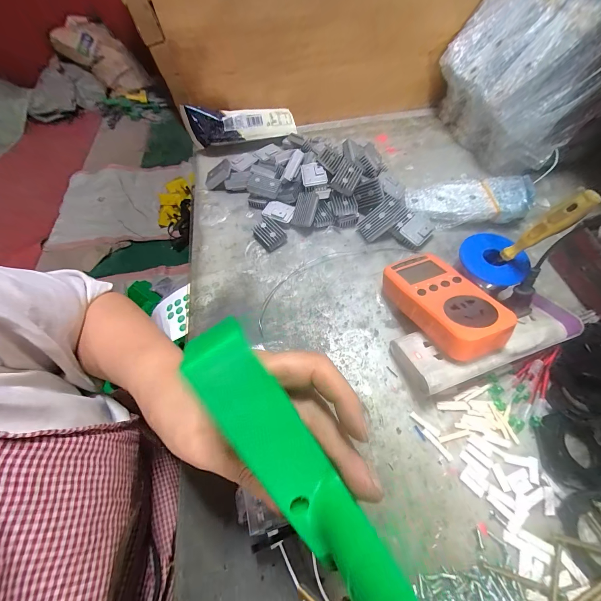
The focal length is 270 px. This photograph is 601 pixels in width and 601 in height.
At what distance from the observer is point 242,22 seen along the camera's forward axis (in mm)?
392

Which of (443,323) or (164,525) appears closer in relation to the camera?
(443,323)

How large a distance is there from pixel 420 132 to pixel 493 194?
217 millimetres

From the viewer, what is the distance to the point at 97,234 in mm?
1614

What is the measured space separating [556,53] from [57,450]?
63.0cm

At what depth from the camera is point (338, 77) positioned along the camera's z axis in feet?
1.638

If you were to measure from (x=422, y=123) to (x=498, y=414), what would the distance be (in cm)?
52.1

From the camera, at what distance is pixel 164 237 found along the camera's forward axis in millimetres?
1431

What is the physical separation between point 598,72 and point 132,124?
2.385m

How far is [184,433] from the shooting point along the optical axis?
0.481ft

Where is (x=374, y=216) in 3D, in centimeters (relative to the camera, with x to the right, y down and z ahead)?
(10.0, -11.4, 36.9)

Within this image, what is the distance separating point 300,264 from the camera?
14.35 inches

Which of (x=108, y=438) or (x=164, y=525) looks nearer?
(x=108, y=438)

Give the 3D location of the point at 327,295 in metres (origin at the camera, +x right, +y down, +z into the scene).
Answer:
(0.033, -0.006, 0.338)

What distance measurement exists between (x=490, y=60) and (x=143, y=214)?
167.8cm

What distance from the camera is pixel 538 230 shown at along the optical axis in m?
0.240

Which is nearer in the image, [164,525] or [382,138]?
[164,525]

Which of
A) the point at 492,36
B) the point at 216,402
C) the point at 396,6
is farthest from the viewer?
the point at 396,6

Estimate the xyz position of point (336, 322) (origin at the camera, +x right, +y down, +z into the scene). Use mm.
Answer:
(42, 26, 318)

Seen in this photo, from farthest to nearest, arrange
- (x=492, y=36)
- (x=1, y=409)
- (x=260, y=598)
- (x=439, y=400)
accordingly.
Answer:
(x=492, y=36), (x=439, y=400), (x=260, y=598), (x=1, y=409)

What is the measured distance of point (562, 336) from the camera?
261mm

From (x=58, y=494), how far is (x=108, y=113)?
2748 millimetres

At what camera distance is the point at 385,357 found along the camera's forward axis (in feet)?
0.970
